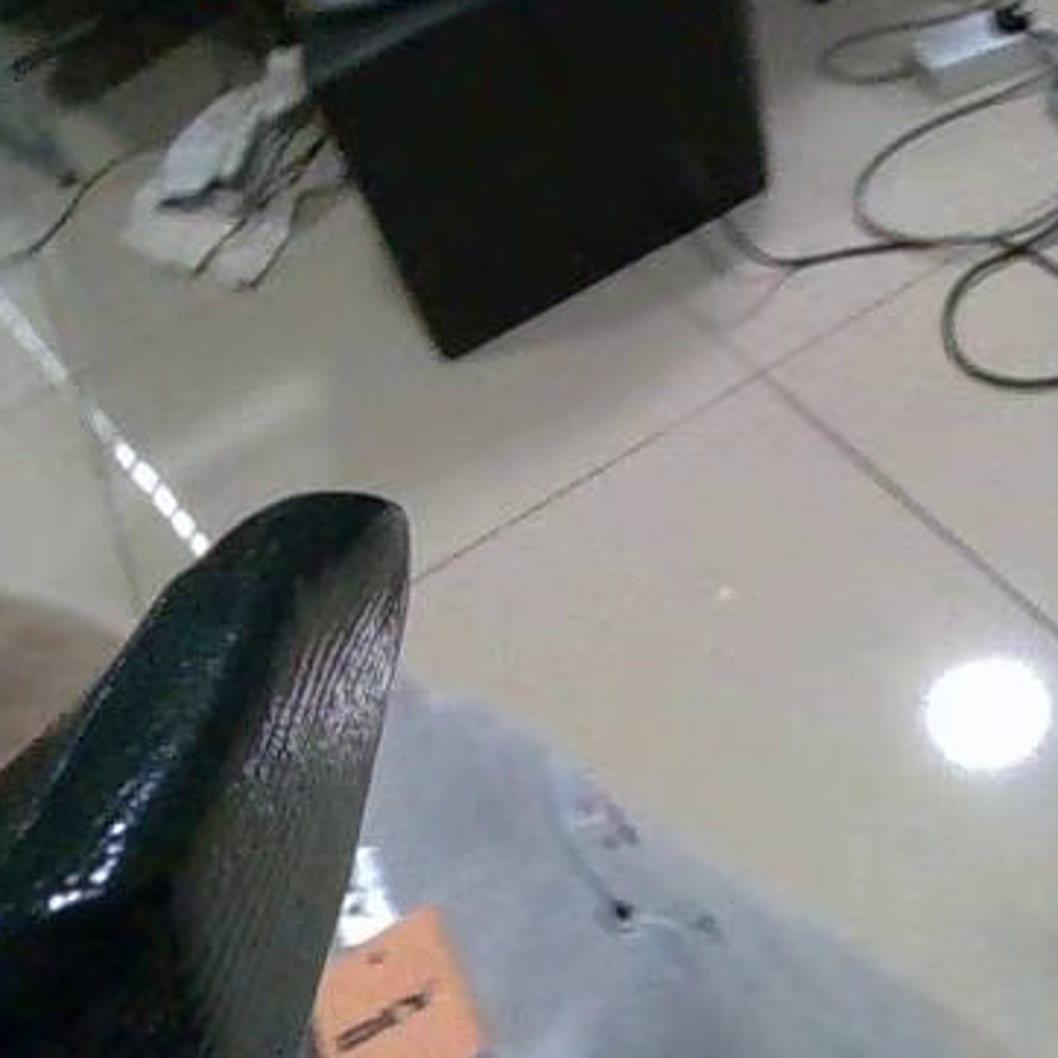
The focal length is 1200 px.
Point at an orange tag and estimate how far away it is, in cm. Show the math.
Pixel: (393, 1018)
Endpoints: (318, 1049), (466, 979)
Size in pixels = √((466 - 318)² + (1049 - 979)²) = 164 px
Physical size ≈ 4.4 cm
Depth = focal length · physical size / size in pixels = 1200 · 4.4 / 164 = 32.2 cm
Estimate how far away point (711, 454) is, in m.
0.966
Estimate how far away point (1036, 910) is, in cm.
68.2
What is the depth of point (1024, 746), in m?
0.752
